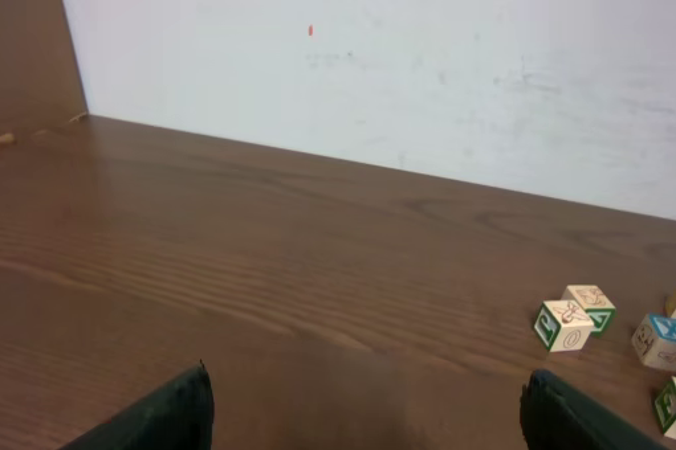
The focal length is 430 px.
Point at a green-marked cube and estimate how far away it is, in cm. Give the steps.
Location: (585, 293)
Edge pixels: (573, 285), (608, 324)
Apparent span = sqrt((608 - 573)^2 + (324 - 285)^2) = 52 px
Physical span: about 4.2 cm
Depth = focal length * physical span / apparent span = 430 * 4.2 / 52 = 34.7 cm
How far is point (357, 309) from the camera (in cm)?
36.2
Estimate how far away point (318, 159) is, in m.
0.61
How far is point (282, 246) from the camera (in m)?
0.42
